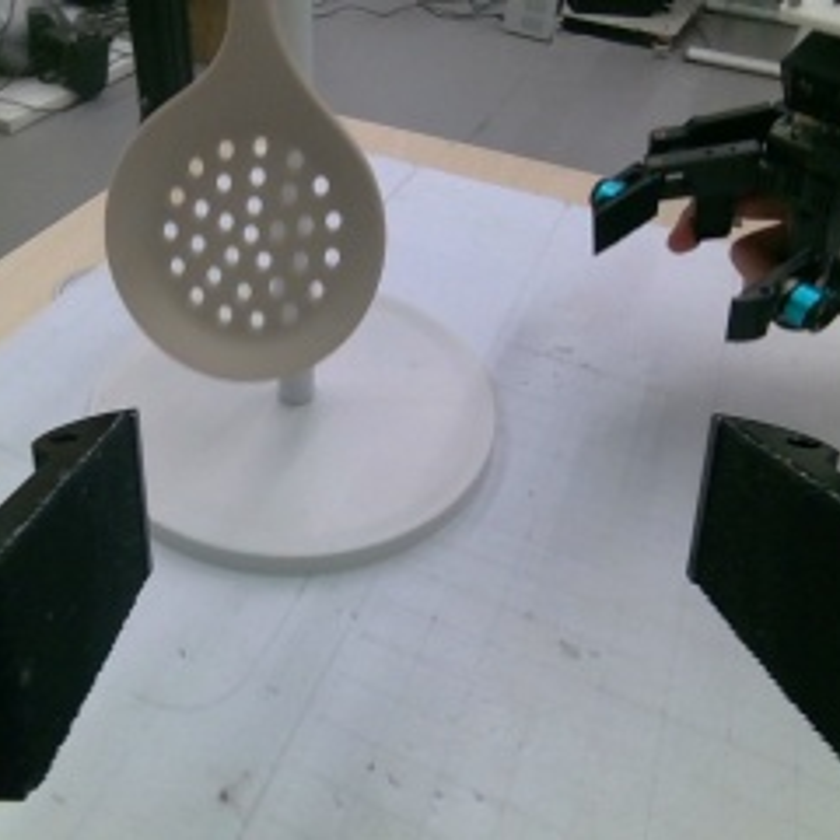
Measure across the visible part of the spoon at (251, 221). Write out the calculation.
Physical size ≈ 9.9 cm
Endpoints: (159, 344), (333, 115)
Apparent size = √((333 - 159)² + (344 - 115)²) = 288 px
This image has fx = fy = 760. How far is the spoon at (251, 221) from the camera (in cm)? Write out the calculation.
Depth = focal length × physical size / apparent size = 760 × 9.9 / 288 = 26.1 cm
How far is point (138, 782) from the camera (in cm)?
26.5
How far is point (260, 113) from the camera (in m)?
0.24
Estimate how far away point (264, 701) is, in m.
0.29
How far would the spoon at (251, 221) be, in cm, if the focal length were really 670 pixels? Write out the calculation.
Depth = focal length × physical size / apparent size = 670 × 9.9 / 288 = 23.0 cm
